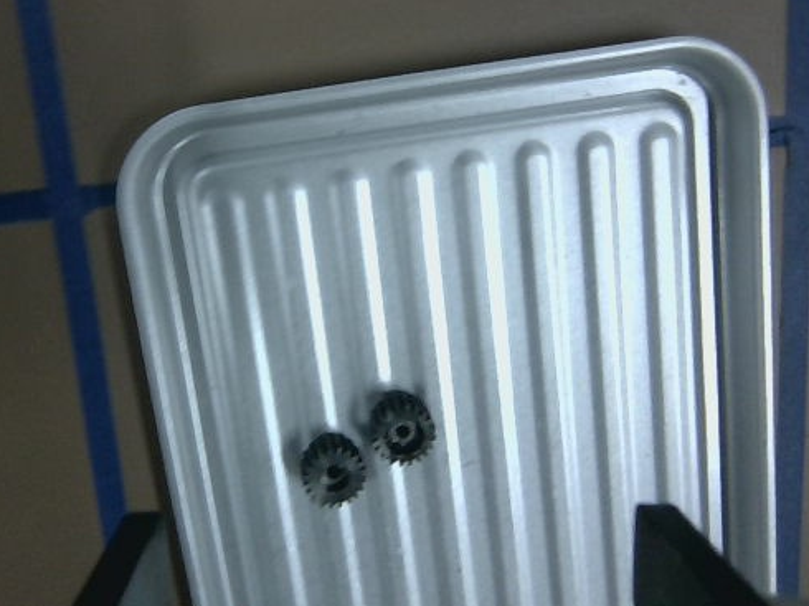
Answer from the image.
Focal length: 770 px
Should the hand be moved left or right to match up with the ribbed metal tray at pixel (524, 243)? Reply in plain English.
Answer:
Pretty sure it's right.
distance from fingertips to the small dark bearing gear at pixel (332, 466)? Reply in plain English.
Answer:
About 103 mm straight-line.
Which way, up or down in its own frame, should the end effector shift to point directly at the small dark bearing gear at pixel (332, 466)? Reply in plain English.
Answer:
You'd move down.
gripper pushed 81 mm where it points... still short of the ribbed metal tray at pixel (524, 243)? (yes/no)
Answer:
Yes
